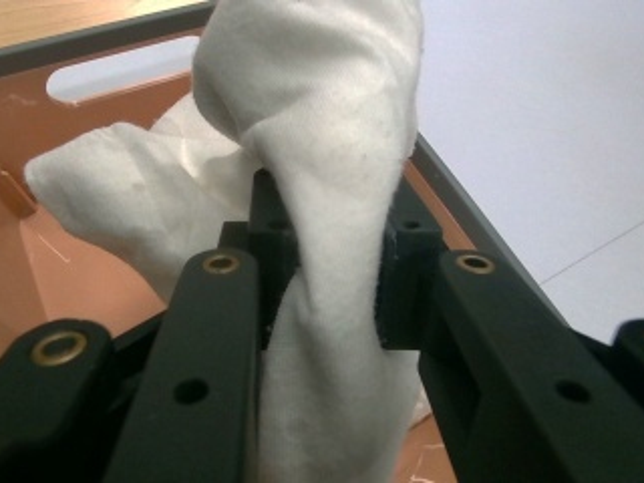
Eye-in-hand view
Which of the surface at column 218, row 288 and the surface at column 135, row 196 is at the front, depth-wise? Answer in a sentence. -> Between the surface at column 218, row 288 and the surface at column 135, row 196, the one closer to the camera is the surface at column 218, row 288.
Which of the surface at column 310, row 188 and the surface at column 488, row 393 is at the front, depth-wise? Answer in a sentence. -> Between the surface at column 310, row 188 and the surface at column 488, row 393, the one closer to the camera is the surface at column 488, row 393.
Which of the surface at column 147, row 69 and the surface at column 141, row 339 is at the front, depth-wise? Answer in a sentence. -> Between the surface at column 147, row 69 and the surface at column 141, row 339, the one closer to the camera is the surface at column 141, row 339.
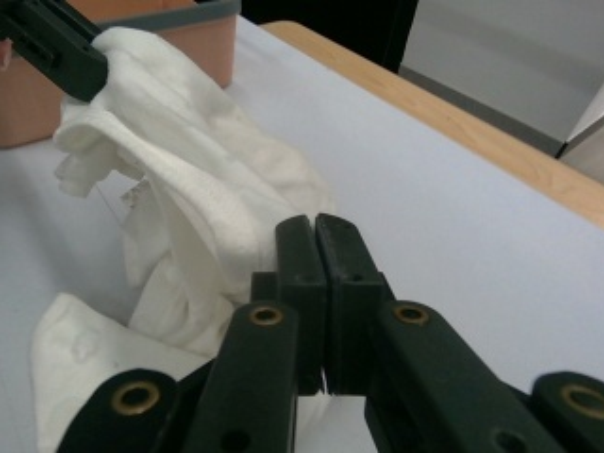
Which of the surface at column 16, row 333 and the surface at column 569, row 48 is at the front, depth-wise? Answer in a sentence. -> Between the surface at column 16, row 333 and the surface at column 569, row 48, the one closer to the camera is the surface at column 16, row 333.
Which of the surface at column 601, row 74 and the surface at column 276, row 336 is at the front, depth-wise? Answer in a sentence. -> Between the surface at column 601, row 74 and the surface at column 276, row 336, the one closer to the camera is the surface at column 276, row 336.
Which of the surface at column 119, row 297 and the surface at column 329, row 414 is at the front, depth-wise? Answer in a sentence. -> Between the surface at column 119, row 297 and the surface at column 329, row 414, the one closer to the camera is the surface at column 329, row 414.
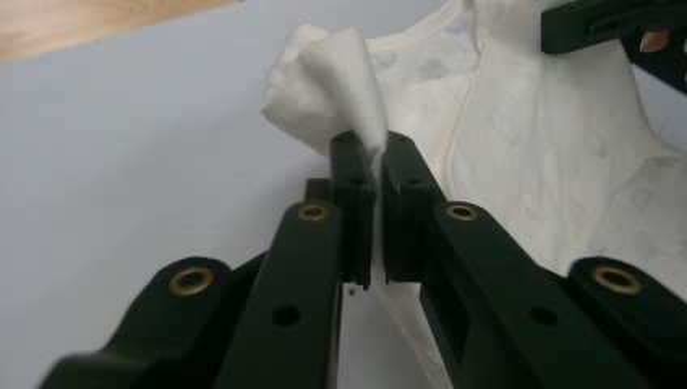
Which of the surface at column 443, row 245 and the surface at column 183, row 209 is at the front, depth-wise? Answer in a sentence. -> Between the surface at column 443, row 245 and the surface at column 183, row 209, the one closer to the camera is the surface at column 443, row 245.
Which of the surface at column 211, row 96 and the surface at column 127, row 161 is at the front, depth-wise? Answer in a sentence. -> Between the surface at column 211, row 96 and the surface at column 127, row 161, the one closer to the camera is the surface at column 127, row 161.
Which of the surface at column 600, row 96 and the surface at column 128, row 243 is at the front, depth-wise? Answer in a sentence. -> Between the surface at column 600, row 96 and the surface at column 128, row 243, the one closer to the camera is the surface at column 128, row 243.
